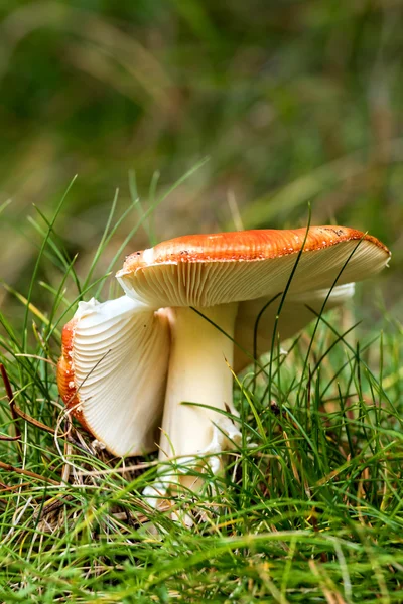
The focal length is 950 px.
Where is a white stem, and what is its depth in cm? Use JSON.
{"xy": [199, 384], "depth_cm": 37.7}
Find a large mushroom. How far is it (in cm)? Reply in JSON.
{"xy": [208, 329], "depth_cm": 37.8}
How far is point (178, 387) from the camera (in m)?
0.381
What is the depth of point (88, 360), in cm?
36.0
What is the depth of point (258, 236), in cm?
32.1
